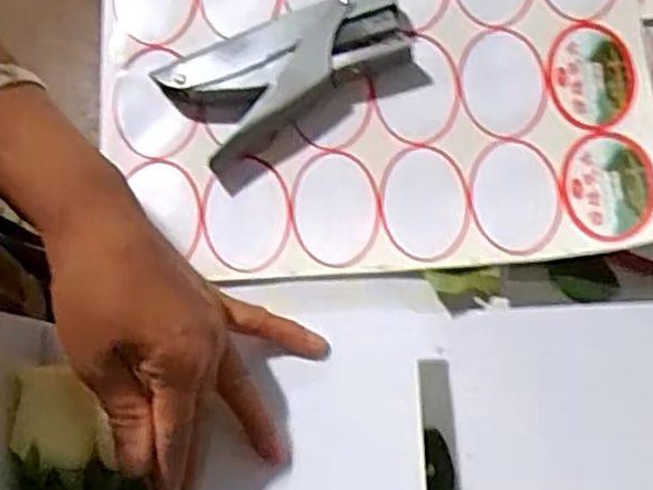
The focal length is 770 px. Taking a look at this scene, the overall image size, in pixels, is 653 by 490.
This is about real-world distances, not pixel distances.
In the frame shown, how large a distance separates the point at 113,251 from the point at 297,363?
4.79 inches

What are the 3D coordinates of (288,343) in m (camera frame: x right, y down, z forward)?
(-0.020, 0.051, 0.399)

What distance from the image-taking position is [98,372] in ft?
1.11

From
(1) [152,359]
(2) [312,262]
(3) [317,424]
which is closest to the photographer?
(1) [152,359]

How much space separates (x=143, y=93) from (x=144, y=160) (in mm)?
42

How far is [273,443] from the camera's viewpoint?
1.260ft

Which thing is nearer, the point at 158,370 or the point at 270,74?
the point at 158,370

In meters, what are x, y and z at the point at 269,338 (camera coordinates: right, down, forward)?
(-0.029, 0.049, 0.396)

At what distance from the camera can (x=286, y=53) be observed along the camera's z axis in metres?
0.46

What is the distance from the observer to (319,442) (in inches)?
15.88

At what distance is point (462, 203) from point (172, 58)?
20.0 cm

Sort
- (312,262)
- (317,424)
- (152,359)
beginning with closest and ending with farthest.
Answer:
(152,359) → (317,424) → (312,262)

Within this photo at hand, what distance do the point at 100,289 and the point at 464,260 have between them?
0.699 feet

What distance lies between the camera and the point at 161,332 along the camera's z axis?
33.4 cm

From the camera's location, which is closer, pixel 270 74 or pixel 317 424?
pixel 317 424

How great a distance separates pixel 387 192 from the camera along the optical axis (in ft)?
1.51

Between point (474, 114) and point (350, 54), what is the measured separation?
0.09 metres

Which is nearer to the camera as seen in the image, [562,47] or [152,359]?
[152,359]

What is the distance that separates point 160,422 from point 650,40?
1.237 ft

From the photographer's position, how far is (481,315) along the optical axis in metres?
0.44

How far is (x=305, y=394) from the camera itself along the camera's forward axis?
0.41 meters

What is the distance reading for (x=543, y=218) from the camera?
0.45 m

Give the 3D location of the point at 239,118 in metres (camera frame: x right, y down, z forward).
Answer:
(-0.052, -0.077, 0.468)
